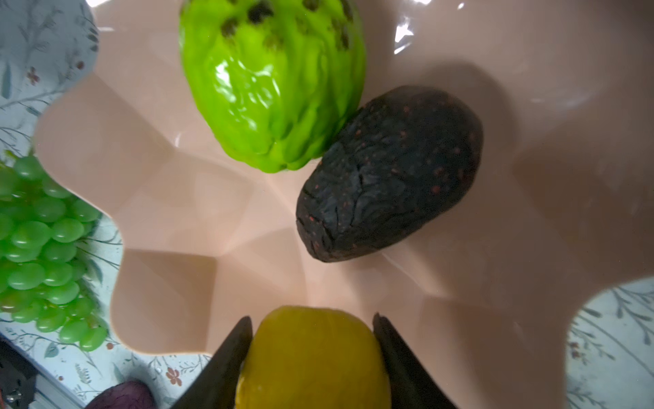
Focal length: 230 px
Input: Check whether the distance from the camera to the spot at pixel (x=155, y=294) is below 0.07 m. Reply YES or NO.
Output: NO
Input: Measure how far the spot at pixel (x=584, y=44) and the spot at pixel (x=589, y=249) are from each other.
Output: 0.064 m
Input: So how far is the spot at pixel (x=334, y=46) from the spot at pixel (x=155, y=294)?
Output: 0.146 m
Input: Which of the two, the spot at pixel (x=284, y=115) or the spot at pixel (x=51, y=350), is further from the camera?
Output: The spot at pixel (x=51, y=350)
